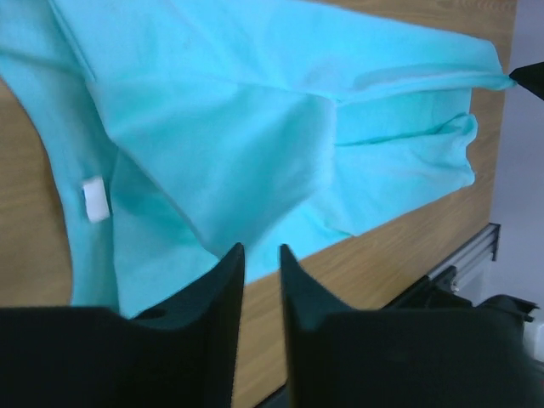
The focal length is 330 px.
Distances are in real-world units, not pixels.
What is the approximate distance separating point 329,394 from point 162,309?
0.058 metres

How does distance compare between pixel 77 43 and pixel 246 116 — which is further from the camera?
pixel 246 116

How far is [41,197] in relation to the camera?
19.4cm

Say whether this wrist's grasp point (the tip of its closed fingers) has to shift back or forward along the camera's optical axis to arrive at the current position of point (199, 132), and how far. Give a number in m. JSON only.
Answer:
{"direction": "forward", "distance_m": 0.080}

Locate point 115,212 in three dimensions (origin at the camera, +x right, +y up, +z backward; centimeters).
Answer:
(-10.3, -0.3, -21.5)

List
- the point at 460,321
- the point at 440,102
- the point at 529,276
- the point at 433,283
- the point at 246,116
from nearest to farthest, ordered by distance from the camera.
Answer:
the point at 460,321 < the point at 246,116 < the point at 440,102 < the point at 433,283 < the point at 529,276

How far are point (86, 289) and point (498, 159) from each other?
29.81 inches

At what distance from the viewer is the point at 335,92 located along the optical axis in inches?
12.32

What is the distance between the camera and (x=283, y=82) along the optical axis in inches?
10.82

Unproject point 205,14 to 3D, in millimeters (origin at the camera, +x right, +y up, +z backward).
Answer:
(-48, 134, -229)

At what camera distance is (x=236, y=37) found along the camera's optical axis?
244 mm

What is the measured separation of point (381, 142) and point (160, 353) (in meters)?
0.385

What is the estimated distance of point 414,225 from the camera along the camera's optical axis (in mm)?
497

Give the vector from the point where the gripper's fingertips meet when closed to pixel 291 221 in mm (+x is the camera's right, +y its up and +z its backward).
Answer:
(23, 6, -169)

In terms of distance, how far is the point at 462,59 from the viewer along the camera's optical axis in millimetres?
458

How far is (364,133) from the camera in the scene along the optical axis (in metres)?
0.370

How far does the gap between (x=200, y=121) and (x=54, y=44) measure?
9.1cm

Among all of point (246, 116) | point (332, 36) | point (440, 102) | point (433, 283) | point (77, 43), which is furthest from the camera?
point (433, 283)

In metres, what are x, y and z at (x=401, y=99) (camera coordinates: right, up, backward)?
(0.155, 0.133, -0.404)

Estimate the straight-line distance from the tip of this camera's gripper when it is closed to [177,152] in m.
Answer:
0.106

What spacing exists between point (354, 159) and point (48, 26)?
28.0 cm

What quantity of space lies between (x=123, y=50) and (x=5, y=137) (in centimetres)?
8.2

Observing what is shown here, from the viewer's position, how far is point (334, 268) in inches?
15.37

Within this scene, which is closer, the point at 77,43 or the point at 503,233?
the point at 77,43

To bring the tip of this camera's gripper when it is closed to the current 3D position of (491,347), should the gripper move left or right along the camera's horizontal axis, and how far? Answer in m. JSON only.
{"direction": "right", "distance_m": 0.027}

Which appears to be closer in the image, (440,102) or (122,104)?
(122,104)

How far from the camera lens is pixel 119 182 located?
21.4 centimetres
